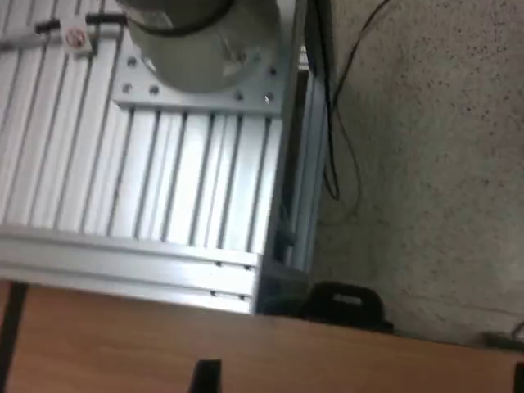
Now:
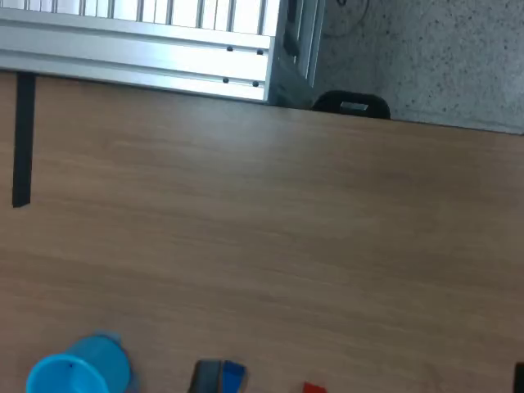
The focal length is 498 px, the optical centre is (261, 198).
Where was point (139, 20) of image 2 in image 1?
[134, 237]
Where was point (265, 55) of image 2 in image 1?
[252, 271]
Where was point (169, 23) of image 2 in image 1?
[163, 239]
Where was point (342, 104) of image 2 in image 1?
[335, 297]
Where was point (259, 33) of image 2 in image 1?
[247, 250]
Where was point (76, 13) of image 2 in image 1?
[76, 230]
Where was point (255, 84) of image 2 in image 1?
[241, 297]
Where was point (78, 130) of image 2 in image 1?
[65, 337]
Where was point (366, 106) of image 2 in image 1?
[359, 300]
